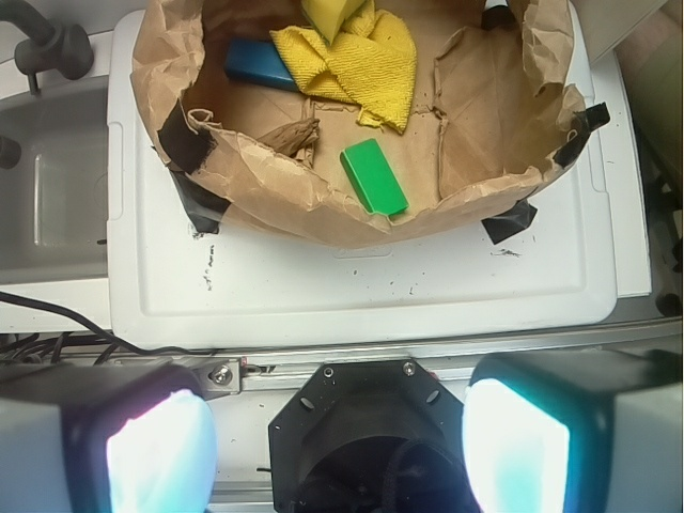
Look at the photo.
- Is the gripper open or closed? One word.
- Open
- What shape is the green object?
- A rectangular block
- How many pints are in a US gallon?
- There are 8 pints in a US gallon.
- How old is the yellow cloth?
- Can't tell from the photo
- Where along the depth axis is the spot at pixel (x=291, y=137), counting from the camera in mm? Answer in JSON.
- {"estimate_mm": 261}
